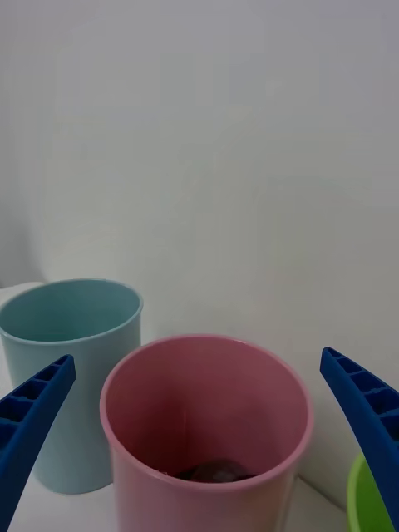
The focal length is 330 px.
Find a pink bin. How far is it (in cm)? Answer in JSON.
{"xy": [157, 412], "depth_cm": 34.2}
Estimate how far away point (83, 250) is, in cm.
73.8
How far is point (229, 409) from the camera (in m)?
0.347
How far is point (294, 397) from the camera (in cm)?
27.6
